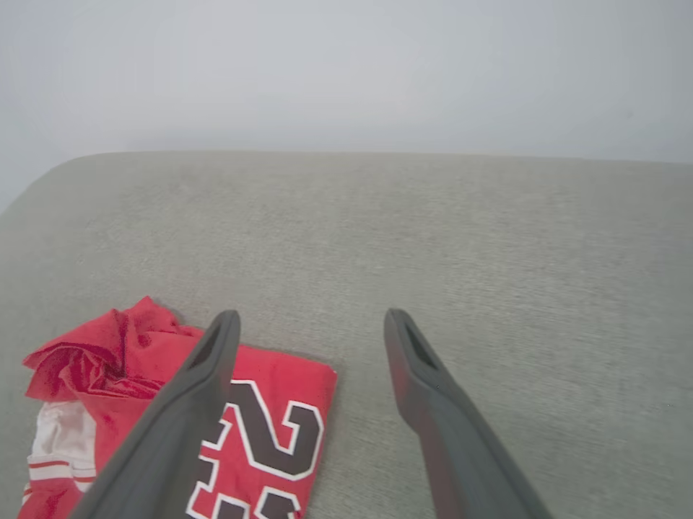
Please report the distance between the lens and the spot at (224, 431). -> 193 millimetres
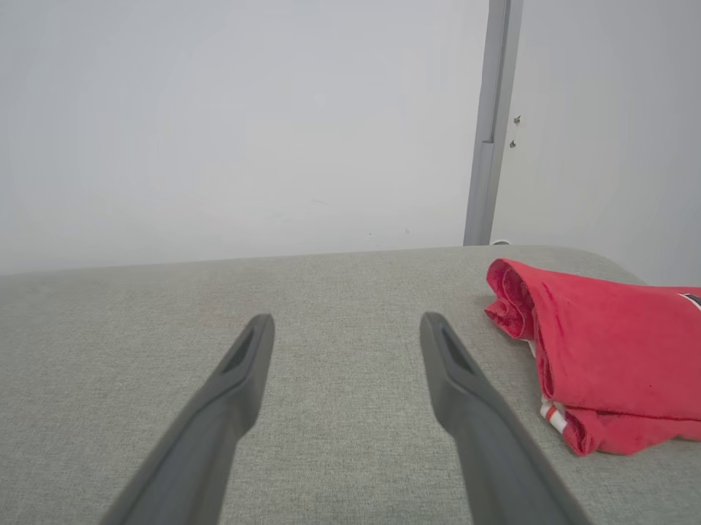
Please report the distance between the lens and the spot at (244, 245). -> 648 millimetres
